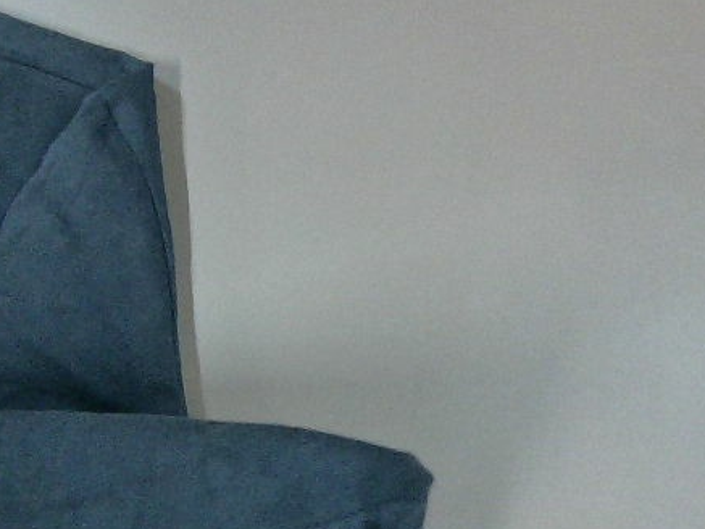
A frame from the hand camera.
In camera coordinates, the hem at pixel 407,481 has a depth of 18.5 cm.
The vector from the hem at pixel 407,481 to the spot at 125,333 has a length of 17.7 cm.
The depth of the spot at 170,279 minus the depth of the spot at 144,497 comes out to 10.1 cm.
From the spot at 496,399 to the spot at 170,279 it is 15.0 cm.
